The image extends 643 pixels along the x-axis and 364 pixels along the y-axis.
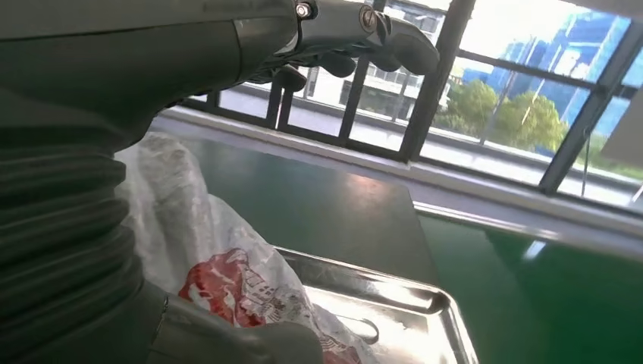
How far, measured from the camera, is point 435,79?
281.4 centimetres

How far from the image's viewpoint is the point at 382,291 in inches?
10.84

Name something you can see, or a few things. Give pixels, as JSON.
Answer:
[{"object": "package", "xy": [227, 280]}]
